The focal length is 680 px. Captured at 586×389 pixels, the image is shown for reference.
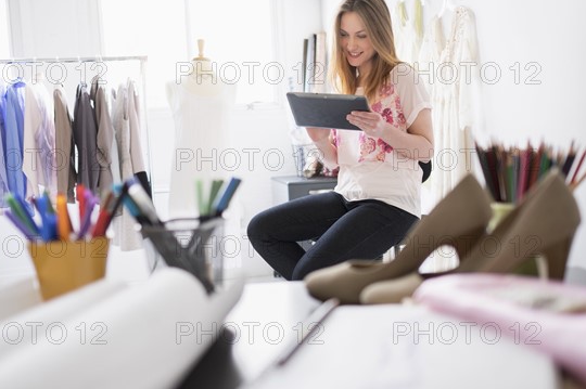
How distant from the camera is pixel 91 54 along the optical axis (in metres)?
4.31

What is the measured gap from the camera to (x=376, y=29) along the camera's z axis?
6.61 ft

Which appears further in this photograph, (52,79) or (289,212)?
(52,79)

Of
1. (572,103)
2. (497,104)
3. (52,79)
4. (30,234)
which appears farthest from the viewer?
(52,79)

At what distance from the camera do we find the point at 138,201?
0.67 m

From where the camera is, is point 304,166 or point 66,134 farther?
point 304,166

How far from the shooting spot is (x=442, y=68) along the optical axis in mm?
2672

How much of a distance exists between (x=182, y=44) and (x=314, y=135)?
2613 millimetres

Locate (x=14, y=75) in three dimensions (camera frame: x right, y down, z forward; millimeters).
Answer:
(-1720, -738, 4170)

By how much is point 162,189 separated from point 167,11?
1169 mm

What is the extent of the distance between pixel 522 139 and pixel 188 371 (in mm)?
1972

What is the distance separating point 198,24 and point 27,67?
111cm

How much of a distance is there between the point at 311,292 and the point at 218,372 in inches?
9.5

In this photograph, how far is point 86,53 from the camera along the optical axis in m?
4.28

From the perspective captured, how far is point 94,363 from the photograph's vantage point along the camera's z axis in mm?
403

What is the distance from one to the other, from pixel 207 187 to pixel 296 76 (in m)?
3.90

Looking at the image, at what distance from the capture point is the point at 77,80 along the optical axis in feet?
13.8

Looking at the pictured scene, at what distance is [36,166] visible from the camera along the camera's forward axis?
2952mm

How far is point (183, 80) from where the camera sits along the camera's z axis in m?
2.54

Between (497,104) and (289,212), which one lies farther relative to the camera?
(497,104)

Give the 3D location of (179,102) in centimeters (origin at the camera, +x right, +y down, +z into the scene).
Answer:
(-42, -34, 252)

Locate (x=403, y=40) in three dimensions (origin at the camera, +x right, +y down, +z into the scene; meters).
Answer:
(0.51, -0.71, 3.14)

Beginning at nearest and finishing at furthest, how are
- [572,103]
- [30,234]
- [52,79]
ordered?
[30,234] < [572,103] < [52,79]
